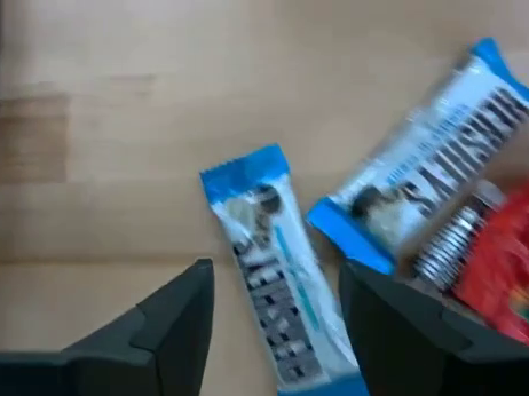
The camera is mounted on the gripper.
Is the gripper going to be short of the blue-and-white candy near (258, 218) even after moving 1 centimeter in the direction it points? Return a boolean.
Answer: True
